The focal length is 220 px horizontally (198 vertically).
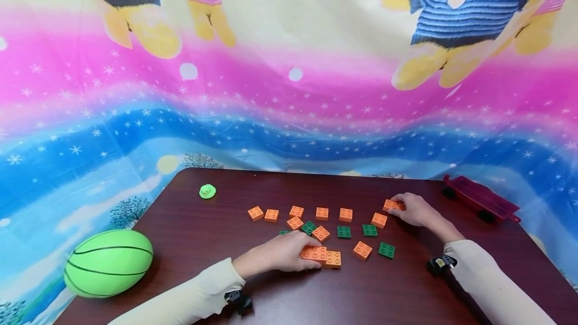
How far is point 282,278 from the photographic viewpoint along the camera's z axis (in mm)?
470

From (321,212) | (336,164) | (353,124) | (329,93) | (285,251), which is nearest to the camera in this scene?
(285,251)

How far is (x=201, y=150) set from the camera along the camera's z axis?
69.3 centimetres

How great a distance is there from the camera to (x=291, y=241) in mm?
421

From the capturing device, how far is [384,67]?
406 mm

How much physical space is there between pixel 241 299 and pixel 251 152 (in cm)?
41.5

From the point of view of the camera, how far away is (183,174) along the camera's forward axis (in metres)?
0.750

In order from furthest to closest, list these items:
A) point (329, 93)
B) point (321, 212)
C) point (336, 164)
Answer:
point (336, 164)
point (321, 212)
point (329, 93)

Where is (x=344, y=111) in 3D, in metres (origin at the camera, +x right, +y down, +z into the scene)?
(0.117, -0.128, 0.488)

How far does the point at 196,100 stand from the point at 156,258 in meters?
0.424

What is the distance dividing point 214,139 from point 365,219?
48.9 cm

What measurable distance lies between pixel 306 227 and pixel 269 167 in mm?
251

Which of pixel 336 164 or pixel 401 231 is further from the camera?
pixel 336 164

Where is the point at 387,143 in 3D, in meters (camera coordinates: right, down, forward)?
(0.266, -0.060, 0.609)

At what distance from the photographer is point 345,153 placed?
24.14 inches

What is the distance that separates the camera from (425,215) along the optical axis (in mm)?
469

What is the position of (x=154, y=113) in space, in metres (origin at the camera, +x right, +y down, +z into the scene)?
(-0.385, -0.153, 0.600)

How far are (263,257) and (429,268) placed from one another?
0.357m

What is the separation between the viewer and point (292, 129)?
0.549 meters

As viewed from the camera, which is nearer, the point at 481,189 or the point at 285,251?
the point at 285,251

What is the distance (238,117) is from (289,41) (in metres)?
0.268

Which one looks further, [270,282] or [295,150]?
[295,150]

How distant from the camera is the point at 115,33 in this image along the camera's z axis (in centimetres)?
44.0
